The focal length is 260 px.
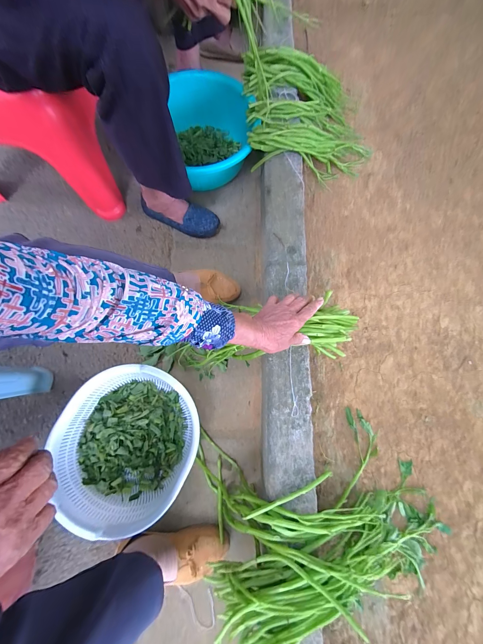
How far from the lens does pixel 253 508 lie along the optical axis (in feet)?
1.584

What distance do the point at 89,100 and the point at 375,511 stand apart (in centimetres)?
97.0

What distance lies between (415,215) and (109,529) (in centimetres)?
102.3

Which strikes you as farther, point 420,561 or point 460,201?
point 460,201

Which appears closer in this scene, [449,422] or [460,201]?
[449,422]

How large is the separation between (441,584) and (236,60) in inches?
61.94

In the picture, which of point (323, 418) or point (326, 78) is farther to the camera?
point (326, 78)

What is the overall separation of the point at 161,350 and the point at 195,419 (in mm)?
197

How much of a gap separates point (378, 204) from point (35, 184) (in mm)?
1011

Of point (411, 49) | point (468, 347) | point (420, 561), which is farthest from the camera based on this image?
point (411, 49)

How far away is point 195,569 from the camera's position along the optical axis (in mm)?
524

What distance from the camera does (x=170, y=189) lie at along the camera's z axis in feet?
1.902

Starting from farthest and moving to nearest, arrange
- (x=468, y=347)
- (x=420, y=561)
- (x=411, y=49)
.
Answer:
(x=411, y=49) > (x=468, y=347) > (x=420, y=561)

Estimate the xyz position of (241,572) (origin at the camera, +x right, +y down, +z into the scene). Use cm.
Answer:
(0.0, 44.0, 46.3)

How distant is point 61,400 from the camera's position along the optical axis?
63.6 centimetres

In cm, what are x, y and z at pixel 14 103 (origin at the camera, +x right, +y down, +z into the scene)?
(-43.7, -42.1, 50.7)

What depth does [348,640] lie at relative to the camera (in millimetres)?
478

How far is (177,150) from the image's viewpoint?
48.1 centimetres

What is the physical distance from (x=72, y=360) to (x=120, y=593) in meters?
0.493

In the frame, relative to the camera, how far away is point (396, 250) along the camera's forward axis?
0.691 metres

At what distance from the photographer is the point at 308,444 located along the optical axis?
19.54 inches

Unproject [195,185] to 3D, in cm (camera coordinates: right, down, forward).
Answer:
(-13.1, -39.1, 75.7)

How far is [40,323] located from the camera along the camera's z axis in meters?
0.216
